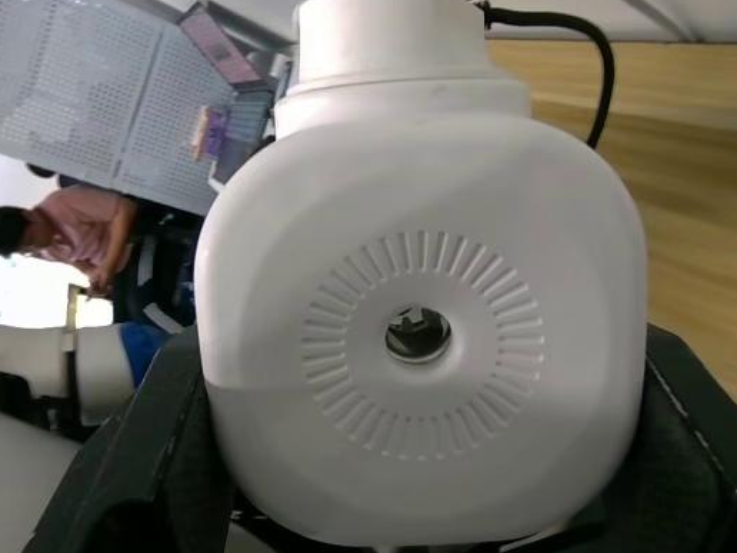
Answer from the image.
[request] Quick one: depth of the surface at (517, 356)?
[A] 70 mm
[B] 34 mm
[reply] A
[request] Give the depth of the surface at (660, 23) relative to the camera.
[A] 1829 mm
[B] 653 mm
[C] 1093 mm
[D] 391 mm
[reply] D
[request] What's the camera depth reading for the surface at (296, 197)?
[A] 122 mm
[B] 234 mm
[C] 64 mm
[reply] C
